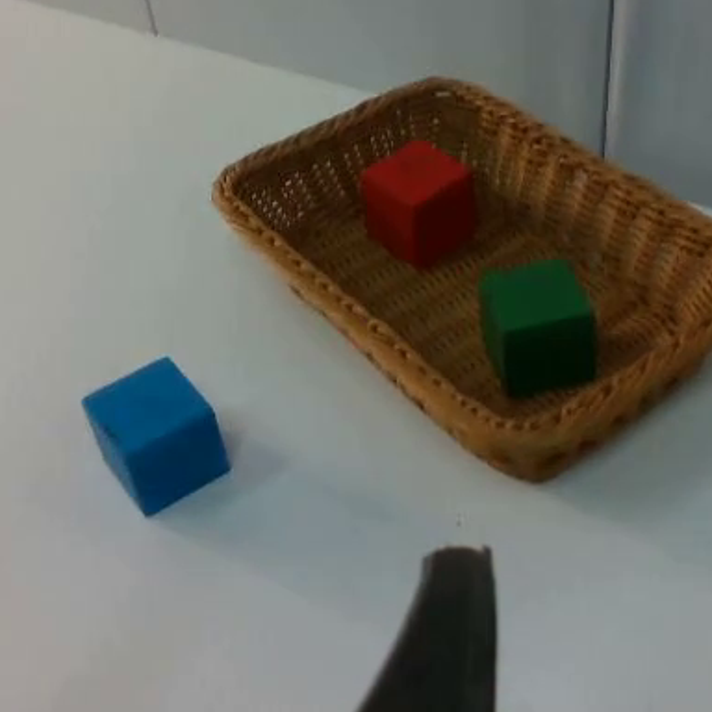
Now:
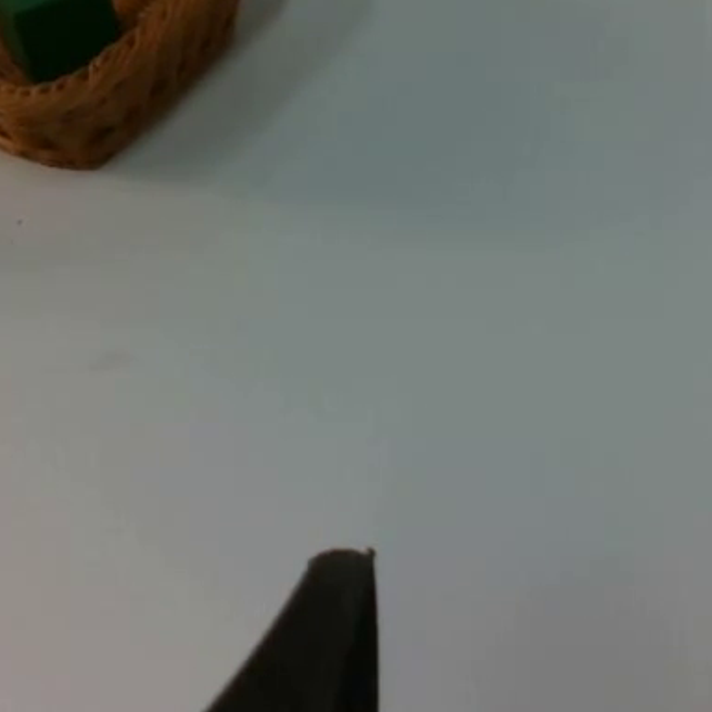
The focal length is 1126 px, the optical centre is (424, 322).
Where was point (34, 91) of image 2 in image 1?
[508, 425]
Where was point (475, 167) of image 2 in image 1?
out of view
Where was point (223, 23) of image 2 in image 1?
[695, 363]
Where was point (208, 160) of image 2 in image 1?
[650, 504]
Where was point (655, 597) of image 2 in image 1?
out of view
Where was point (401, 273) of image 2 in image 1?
out of view
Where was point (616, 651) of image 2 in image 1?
out of view
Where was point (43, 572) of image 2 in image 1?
out of view
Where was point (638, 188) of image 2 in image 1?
out of view
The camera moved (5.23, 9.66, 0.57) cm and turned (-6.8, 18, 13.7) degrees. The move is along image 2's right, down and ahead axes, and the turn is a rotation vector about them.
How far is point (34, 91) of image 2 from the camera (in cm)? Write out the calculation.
In image 1: (508, 425)
Lens distortion: small
With the camera's turn undone = (508, 425) rotated by (6.8, -18, -13.7) degrees = (159, 312)
Disparity in y = 312 − 91 = 221 px
Pixels from centre = 312 − 322 = -10 px
Depth = (focal length × move down − pixels from centre × move ahead) / disparity = (1126 × 9.66 − (-10) × 0.57) / 221 = (10877.16 − (-5.7)) / 221 = 10882.86 / 221 = 49.2 cm
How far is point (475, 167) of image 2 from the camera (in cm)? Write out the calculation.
In image 1: out of view, so can't triangulate
Estimated depth ≈ 56.5 cm
